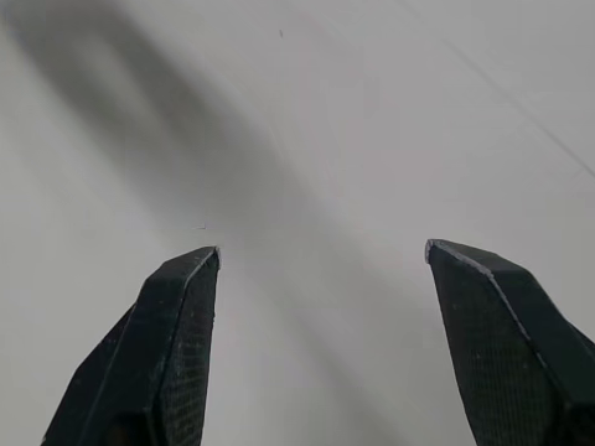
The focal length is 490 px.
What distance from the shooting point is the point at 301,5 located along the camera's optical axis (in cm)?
27.7

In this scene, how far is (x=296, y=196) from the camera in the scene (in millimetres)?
225

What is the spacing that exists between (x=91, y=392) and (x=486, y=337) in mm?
58

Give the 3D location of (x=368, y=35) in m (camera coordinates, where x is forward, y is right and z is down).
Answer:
(0.268, 0.040, -0.105)

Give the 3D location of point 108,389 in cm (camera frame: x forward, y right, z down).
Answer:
(6.1, -2.4, 2.1)

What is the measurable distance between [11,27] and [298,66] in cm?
16.5

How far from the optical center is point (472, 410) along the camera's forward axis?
0.274 ft

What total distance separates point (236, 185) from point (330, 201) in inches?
1.76

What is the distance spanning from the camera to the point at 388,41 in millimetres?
267

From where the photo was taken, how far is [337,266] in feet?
0.663

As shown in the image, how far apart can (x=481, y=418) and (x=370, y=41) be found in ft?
0.753

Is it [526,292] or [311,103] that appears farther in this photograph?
[311,103]

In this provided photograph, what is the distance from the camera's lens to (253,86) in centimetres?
25.3

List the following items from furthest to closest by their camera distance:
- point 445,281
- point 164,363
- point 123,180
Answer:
1. point 123,180
2. point 445,281
3. point 164,363

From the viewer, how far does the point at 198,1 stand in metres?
0.278

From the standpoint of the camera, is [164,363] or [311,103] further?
[311,103]

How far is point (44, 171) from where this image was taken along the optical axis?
23.0 cm

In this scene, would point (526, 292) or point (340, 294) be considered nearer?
point (526, 292)

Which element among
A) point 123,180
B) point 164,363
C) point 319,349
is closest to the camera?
point 164,363

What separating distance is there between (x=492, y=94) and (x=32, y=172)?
9.23 inches

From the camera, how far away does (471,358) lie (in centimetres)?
8.3

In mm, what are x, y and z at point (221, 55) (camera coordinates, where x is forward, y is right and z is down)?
(261, -42, -92)

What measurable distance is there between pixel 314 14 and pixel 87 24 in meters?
0.130
